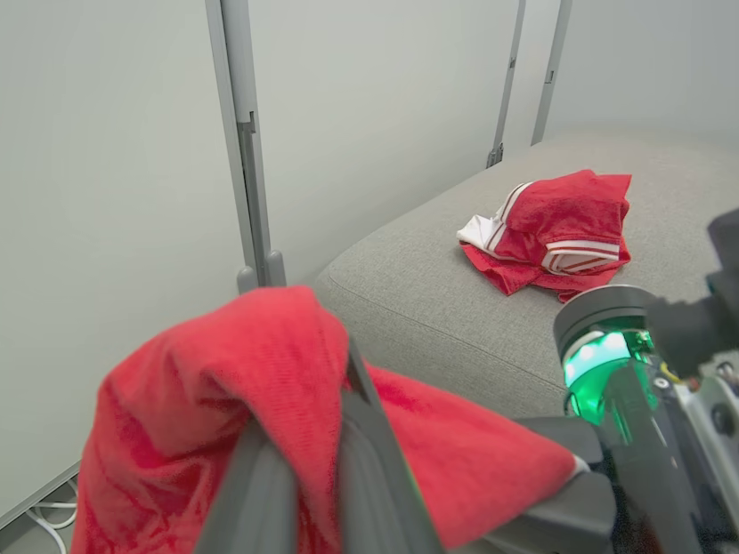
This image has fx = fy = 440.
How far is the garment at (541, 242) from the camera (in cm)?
46.0
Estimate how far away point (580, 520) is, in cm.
10.7
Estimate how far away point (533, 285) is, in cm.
49.0
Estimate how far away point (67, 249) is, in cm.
54.9
